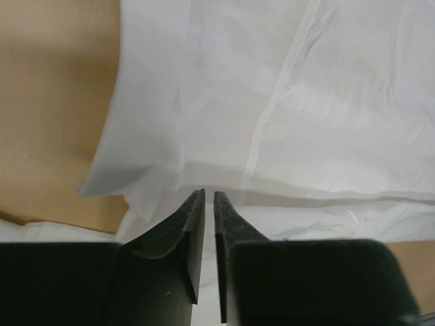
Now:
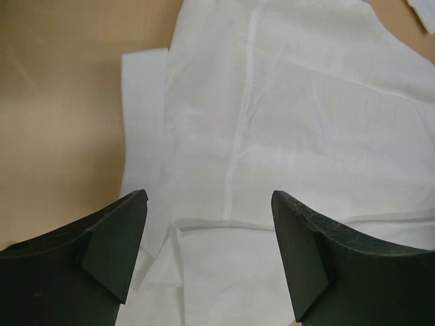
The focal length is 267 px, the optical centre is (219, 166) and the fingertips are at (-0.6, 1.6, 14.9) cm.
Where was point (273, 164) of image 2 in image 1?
[319, 116]
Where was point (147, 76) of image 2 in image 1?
out of view
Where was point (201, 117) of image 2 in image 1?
[244, 25]
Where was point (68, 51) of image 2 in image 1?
out of view
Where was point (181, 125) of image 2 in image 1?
[214, 34]
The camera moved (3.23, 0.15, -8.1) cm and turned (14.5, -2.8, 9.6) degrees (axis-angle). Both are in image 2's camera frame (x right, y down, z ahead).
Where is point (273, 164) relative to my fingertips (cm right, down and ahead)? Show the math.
Match in image 1: (319, 116)
Lens distortion: small
With the camera's turn undone = (319, 116) rotated by (-14.5, 2.8, -9.6) degrees = (328, 167)
Shift in x = 328 - 273 = 55 px
Pixels from centre = 328 - 219 = 109 px
Depth = (focal length * move right - pixels from centre * move ahead) / shift = (267 * 3.23 - 109 * (-8.1)) / 55 = (862.41 - (-882.9)) / 55 = 1745.31 / 55 = 31.7 cm
Right of the camera = (x - centre x) * depth / focal length = (273 - 219) * 31.7 / 267 = 6.4 cm
Down from the camera = (y - centre y) * depth / focal length = (164 - 166) * 31.7 / 267 = -0.2 cm
From the fingertips = (right, down, depth) - fingertips = (6.4, -0.2, 31.7) - (-0.6, 1.6, 14.9) = (7.0, -1.8, 16.8) cm
Between the fingers? no
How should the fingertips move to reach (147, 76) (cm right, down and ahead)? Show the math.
Match in image 1: out of view, so can't triangulate
Estimated depth: about 22.0 cm
Right of the camera = (x - centre x) * depth / focal length = (147 - 219) * 22.0 / 267 = -5.9 cm
Down from the camera = (y - centre y) * depth / focal length = (76 - 166) * 22.0 / 267 = -7.4 cm
From the fingertips = (right, down, depth) - fingertips = (-5.9, -7.4, 22.0) - (-0.6, 1.6, 14.9) = (-5.3, -9.0, 7.1) cm
Between the fingers? no
